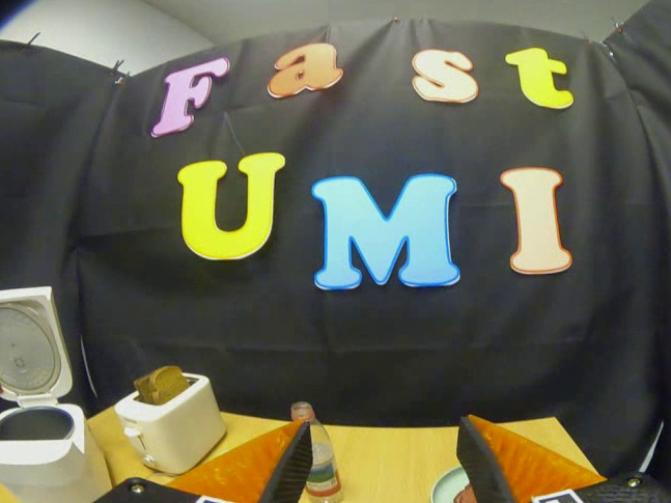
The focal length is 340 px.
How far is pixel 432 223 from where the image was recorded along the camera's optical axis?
74.3 cm

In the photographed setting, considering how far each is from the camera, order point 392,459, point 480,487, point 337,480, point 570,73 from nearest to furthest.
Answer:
point 480,487, point 337,480, point 392,459, point 570,73

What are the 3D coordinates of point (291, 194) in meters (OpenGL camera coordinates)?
(-0.111, 0.163, -0.826)

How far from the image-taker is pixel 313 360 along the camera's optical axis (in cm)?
76.5

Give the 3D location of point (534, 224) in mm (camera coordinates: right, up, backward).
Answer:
(461, 82, -683)

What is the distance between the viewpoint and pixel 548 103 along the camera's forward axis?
0.704 meters

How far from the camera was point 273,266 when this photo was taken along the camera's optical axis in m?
0.813

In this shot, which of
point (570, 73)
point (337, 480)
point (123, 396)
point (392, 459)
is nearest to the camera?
point (337, 480)

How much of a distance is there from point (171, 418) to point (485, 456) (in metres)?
0.554

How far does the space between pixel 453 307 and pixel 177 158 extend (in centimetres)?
89.9

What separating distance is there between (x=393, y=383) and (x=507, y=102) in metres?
0.878

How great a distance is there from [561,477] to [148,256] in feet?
3.387

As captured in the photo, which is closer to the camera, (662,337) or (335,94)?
(662,337)

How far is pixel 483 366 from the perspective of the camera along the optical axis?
0.670m

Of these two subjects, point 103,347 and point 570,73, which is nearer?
point 570,73

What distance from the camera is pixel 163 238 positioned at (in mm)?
877

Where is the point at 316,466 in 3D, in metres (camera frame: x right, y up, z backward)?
(-0.036, -0.324, -0.364)

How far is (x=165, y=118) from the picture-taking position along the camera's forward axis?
913 mm

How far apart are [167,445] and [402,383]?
54.0cm

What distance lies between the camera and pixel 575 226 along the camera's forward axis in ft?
2.145

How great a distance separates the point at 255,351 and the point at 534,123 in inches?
38.88

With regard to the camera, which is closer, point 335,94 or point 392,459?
point 392,459

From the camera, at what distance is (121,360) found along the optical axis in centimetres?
87.1
